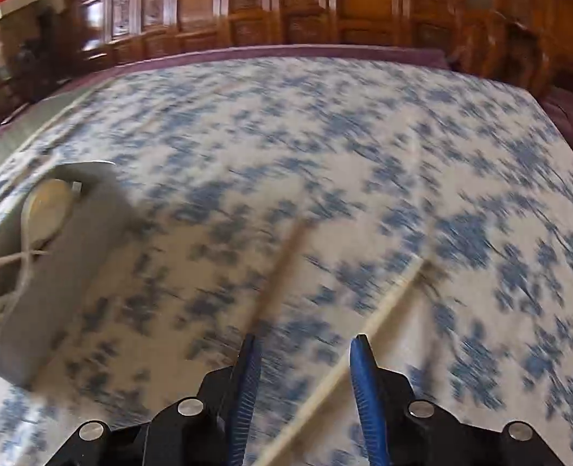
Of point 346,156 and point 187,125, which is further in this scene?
point 187,125

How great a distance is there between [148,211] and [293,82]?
1.082 feet

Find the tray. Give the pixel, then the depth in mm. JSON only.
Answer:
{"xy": [52, 277], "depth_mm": 204}

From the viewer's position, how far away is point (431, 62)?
2.903 feet

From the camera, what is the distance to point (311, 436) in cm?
15.2

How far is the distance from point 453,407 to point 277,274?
5.72 inches

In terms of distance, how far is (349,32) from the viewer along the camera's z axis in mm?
1061

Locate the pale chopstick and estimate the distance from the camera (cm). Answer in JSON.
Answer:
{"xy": [388, 307], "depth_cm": 20.3}

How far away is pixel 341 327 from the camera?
197 millimetres

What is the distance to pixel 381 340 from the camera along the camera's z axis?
0.19 meters

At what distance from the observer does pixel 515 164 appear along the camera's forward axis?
12.09 inches

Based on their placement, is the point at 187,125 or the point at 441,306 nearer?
the point at 441,306

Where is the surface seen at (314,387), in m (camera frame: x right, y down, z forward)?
(0.015, 0.086, 0.172)

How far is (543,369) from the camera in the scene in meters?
0.15

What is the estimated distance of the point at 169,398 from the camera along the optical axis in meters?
0.17

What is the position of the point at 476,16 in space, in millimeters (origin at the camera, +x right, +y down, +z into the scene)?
(449, -549, 595)

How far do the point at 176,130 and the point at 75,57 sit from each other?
1.75 m

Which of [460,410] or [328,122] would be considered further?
[328,122]

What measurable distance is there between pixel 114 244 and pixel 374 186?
240mm
